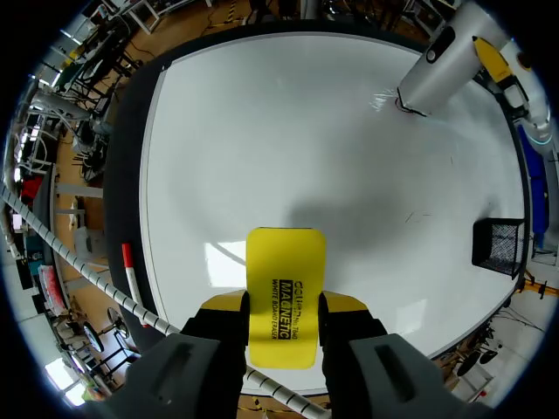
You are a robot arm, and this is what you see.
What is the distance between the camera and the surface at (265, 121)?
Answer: approx. 19 cm
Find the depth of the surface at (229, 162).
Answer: approx. 19 cm
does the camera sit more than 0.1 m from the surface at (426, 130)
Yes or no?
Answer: yes
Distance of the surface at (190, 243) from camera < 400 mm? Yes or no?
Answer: yes
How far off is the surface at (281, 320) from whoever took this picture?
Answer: approx. 10 cm
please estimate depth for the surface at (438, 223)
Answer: approx. 18 cm
